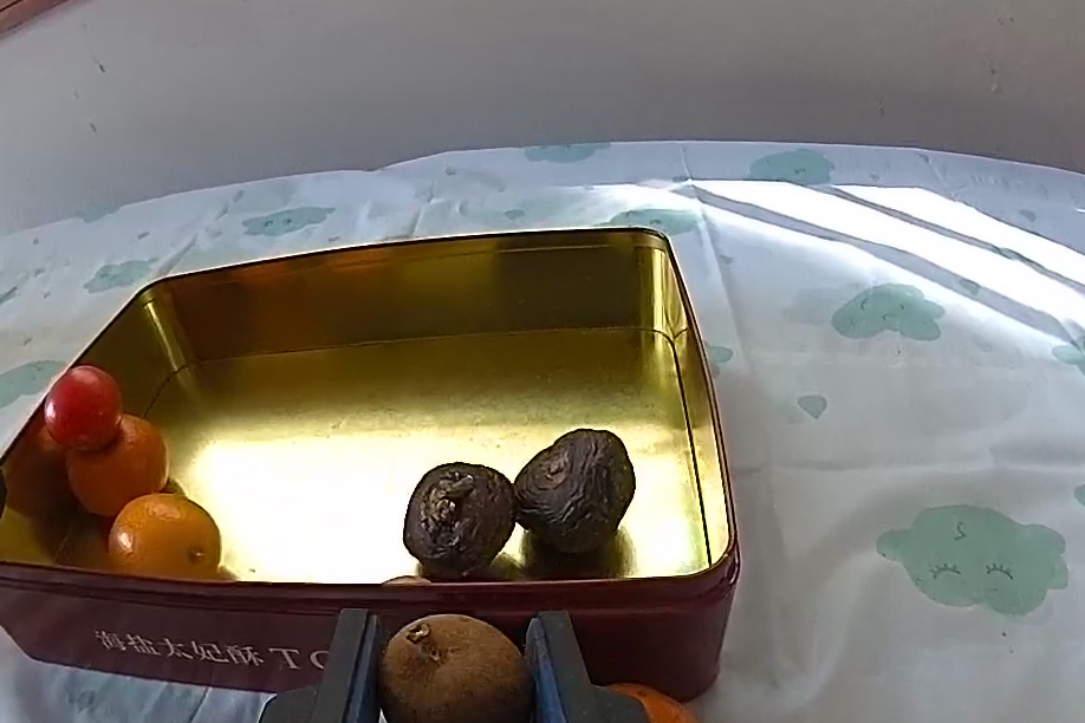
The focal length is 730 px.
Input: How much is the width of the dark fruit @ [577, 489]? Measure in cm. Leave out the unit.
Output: 3.7
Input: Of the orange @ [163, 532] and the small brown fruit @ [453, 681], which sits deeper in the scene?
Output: orange
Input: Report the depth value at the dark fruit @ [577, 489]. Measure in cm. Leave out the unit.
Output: 20.3
